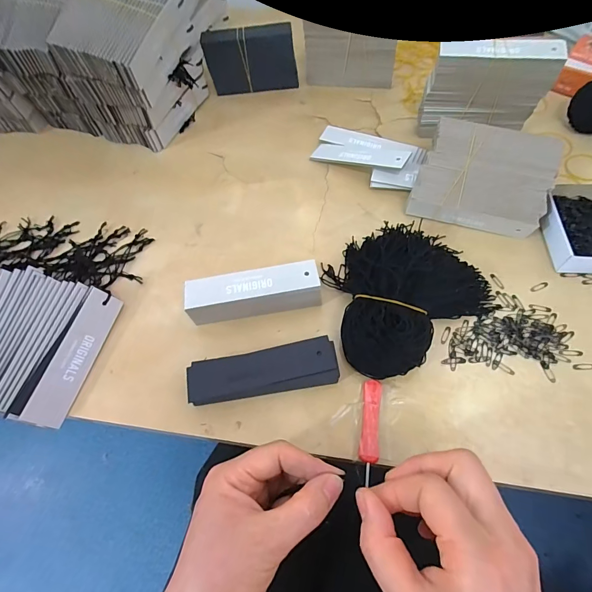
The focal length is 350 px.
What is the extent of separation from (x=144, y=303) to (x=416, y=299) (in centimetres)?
27.0

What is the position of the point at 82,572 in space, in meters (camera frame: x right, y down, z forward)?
(-0.532, 0.690, 0.871)

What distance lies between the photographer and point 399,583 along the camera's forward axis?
17.8 cm

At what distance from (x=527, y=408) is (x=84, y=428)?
110.5cm

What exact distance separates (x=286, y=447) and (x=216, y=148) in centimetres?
40.5

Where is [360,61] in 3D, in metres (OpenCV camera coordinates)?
(0.093, -0.339, 0.504)

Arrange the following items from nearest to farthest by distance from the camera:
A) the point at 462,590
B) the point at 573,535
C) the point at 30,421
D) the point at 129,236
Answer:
the point at 462,590, the point at 30,421, the point at 129,236, the point at 573,535

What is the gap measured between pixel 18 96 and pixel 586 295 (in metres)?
0.706

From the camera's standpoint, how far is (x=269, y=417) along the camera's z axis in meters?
0.298

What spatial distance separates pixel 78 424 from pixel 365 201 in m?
1.030

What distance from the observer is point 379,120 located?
1.644 ft

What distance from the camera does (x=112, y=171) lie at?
477mm

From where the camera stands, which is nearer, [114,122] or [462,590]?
[462,590]

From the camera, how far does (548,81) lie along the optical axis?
0.383m

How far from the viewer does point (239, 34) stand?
1.593 feet

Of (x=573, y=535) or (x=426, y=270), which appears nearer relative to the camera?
(x=426, y=270)

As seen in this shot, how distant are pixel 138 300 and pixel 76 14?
1.016ft

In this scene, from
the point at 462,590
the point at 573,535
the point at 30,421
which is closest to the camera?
the point at 462,590

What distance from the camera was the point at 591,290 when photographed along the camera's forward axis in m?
0.342

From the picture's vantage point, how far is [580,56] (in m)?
0.487

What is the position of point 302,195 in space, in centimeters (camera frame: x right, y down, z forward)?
(0.9, -12.5, 43.4)

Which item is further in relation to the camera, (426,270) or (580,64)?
(580,64)

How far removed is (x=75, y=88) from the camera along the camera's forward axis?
41.9 centimetres
